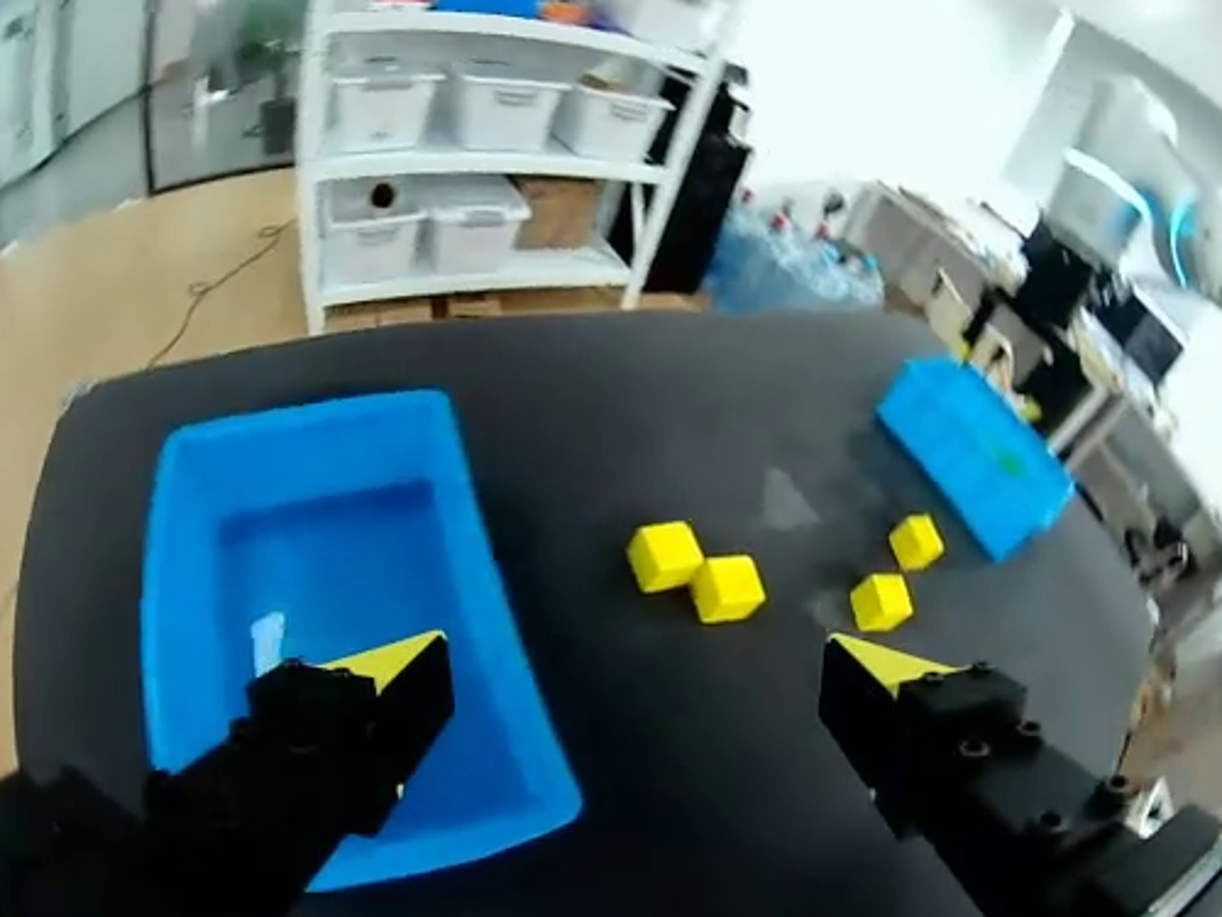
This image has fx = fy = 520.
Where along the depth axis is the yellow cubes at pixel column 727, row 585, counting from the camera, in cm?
30.0 centimetres.
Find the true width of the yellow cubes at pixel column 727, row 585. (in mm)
44 millimetres or so.
